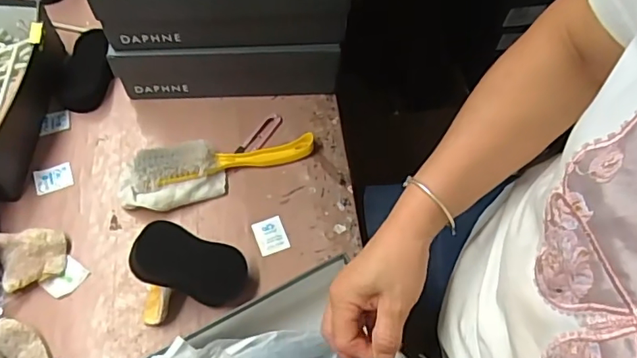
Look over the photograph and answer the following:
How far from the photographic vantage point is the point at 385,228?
431 millimetres

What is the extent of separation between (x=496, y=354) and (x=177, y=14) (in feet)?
1.621

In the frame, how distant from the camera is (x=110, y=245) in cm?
63.5

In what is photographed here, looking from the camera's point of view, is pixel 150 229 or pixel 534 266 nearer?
pixel 534 266

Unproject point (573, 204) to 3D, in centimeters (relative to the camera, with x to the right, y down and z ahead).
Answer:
(14.0, 1.4, 28.8)

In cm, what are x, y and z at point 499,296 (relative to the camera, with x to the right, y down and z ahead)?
(14.1, 9.1, 40.8)

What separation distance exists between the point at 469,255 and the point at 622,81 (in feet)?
0.707

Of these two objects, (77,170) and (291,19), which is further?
(77,170)

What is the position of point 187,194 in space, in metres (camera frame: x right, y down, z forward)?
(-0.165, 0.019, 0.660)

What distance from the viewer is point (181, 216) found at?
25.78 inches

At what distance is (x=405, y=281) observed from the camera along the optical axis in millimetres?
407

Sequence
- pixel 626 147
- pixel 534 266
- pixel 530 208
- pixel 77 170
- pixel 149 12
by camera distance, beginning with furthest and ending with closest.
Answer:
1. pixel 77 170
2. pixel 149 12
3. pixel 530 208
4. pixel 534 266
5. pixel 626 147

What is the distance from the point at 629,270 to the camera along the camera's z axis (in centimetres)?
25.4

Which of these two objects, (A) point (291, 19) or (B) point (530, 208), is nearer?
(B) point (530, 208)

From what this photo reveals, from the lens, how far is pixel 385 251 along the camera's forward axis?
42.0 cm

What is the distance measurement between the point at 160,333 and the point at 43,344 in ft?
0.397

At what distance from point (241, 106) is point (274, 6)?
0.636ft

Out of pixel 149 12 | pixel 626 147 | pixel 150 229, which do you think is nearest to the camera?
pixel 626 147

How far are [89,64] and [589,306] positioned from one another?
2.236 ft

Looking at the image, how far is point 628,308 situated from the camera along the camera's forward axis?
0.257 meters

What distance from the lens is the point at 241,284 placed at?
23.86 inches

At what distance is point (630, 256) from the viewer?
0.253m

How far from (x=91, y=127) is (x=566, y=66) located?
594 mm
